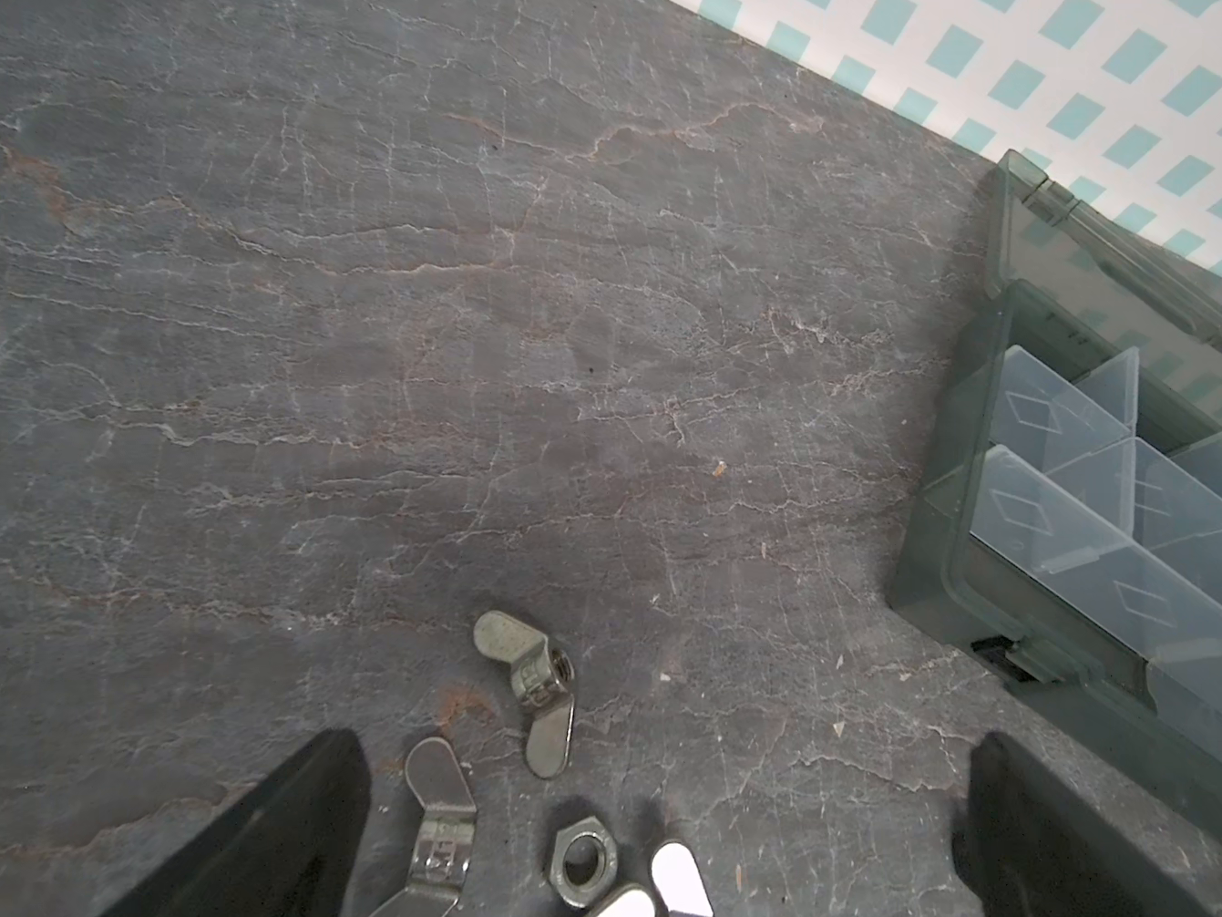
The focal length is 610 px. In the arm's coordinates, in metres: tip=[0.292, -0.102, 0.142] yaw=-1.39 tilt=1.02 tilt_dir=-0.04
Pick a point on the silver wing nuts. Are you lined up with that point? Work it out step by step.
Silver wing nuts: pixel (441, 848)
Where the gripper would land if lowered vertically: (517, 784)
Offset right in the image ≈ -0.023 m
Offset up in the image ≈ -0.015 m
Image right, in the arm's axes = (cos(yaw), sin(yaw)) = (cos(-1.39), sin(-1.39)) = (0.180, -0.984)
Image up, in the arm's axes = (-sin(yaw), cos(yaw)) = (0.984, 0.180)
Move = offset right · image right + offset up · image up = -0.023 · (0.180, -0.984) + (-0.015) · (0.984, 0.180) = (-0.019, 0.020) m
Target = tip + move = (0.292, -0.102) + (-0.019, 0.020) = (0.273, -0.082) m
Distance to move = √((-0.019)² + 0.020²) = 0.028 m
Lined up (within 0.02 m)? 0.028 ≥ 0.02, so no
